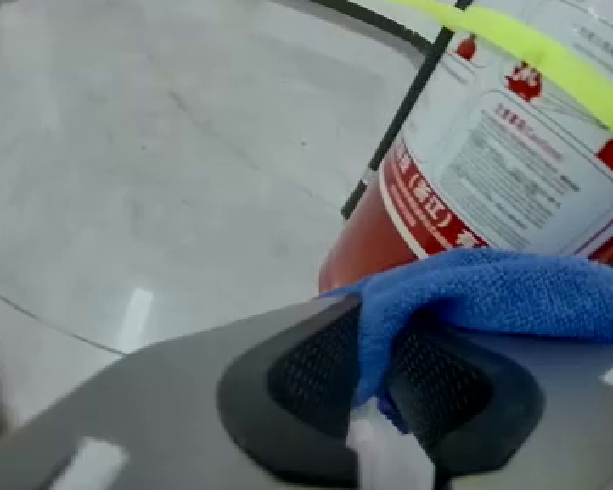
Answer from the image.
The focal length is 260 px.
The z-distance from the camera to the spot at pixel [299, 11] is 87 cm.
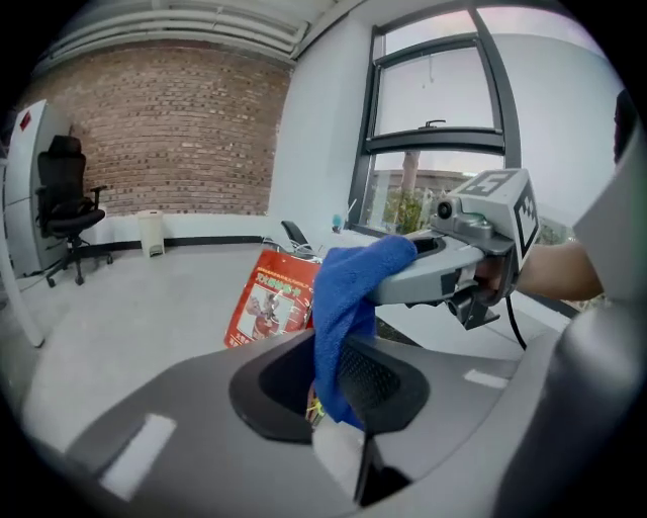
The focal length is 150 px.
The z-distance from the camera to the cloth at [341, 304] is 9 cm.
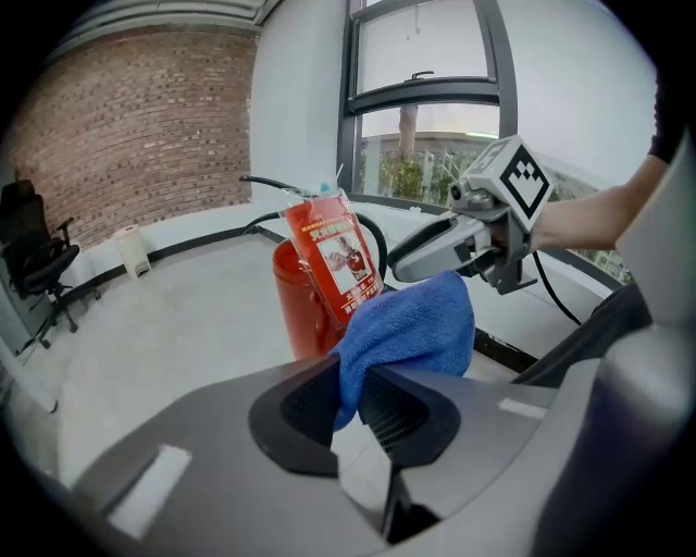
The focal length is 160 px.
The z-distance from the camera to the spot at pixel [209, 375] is 37 cm.
